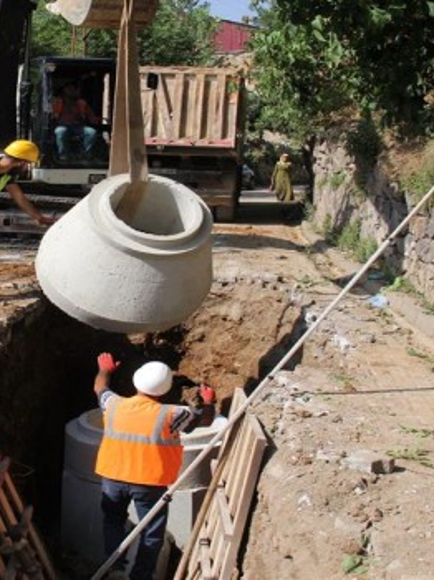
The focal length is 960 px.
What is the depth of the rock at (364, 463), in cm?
542.2
